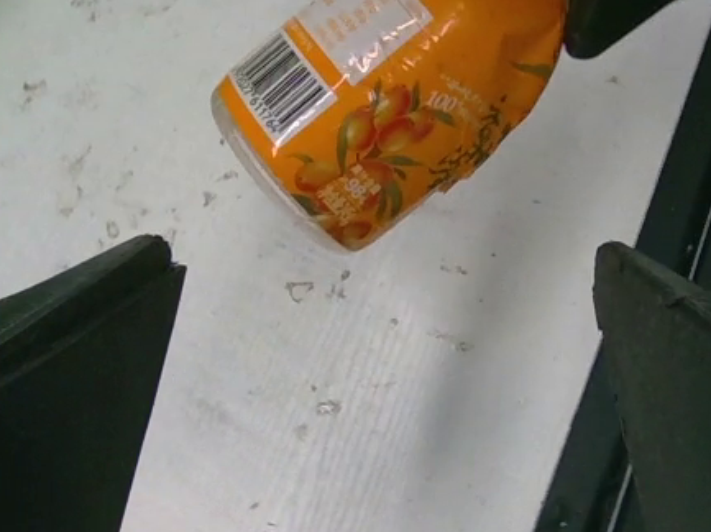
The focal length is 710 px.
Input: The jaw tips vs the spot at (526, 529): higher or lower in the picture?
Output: higher
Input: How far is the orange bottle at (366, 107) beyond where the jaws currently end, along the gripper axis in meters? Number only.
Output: 0.040
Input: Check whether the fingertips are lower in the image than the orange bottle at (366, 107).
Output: yes
